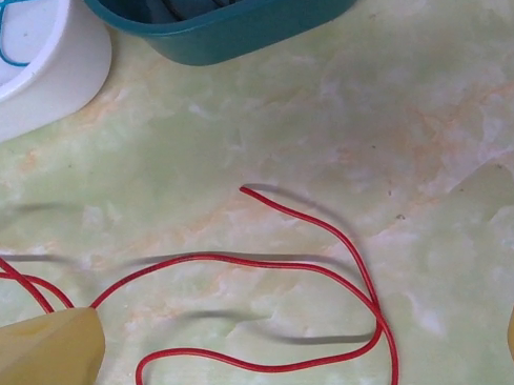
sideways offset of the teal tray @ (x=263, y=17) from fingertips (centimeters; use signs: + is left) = 1.9
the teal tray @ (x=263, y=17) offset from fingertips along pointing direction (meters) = 0.143
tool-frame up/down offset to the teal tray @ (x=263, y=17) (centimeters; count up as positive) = 5.3
